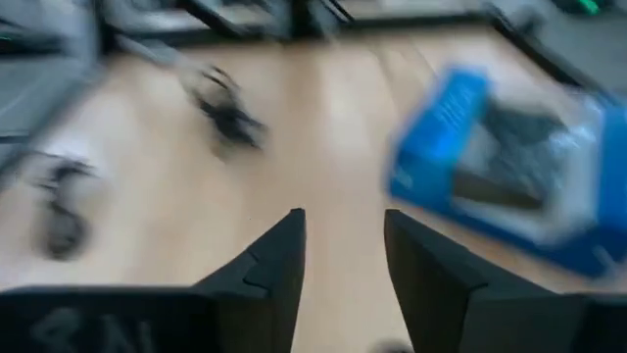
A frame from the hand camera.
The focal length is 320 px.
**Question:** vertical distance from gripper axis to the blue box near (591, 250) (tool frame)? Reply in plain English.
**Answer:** Aligning the fingers with the blue box, as seen in the wrist camera, takes a vertical move of 7.6 centimeters down.

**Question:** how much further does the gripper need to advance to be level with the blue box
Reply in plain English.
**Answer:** The forward distance from the fingertips along the gripper's axis to the blue box is 10.1 centimeters.

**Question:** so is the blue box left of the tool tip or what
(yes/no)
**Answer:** no

